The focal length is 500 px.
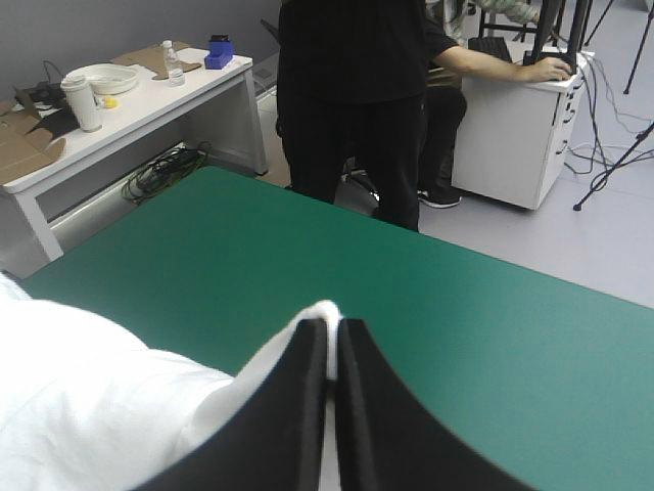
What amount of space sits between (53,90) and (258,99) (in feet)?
4.56

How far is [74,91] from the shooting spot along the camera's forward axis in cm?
181.7

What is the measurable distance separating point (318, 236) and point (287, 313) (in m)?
0.19

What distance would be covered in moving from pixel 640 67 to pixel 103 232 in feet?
11.58

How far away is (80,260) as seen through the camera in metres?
0.93

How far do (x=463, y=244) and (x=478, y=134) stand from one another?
47.6cm

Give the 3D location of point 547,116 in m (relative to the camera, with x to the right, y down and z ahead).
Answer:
(0.841, -0.402, 1.938)

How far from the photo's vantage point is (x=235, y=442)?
0.229ft

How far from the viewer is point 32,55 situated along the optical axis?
2181 millimetres

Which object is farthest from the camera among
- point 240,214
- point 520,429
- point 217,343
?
point 240,214

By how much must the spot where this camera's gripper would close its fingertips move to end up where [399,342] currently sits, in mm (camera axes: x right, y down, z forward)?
(102, 140, 599)

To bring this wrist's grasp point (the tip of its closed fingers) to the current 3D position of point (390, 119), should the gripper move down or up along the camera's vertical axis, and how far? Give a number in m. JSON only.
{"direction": "up", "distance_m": 0.308}

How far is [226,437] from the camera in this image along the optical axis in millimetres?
72

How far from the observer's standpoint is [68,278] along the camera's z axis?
89.2 centimetres

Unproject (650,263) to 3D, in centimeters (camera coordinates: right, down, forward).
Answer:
(120.7, 15.6, 189.8)

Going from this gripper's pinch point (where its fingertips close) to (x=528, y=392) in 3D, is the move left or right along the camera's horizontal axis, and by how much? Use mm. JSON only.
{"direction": "right", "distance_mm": 254}

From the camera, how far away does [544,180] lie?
210.6 cm

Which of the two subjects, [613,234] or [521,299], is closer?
[521,299]

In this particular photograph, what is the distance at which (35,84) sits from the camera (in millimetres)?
2228

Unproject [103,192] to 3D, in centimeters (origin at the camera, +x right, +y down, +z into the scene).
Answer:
(-112.2, -14.5, 255.9)

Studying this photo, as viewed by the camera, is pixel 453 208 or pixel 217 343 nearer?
pixel 217 343

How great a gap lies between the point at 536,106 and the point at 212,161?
1667 mm

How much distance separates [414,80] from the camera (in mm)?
1299

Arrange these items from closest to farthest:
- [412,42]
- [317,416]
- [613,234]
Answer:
1. [317,416]
2. [412,42]
3. [613,234]

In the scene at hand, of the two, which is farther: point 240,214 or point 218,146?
point 218,146

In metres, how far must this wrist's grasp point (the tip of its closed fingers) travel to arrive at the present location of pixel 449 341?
0.63

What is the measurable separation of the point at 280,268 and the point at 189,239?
8.04 inches
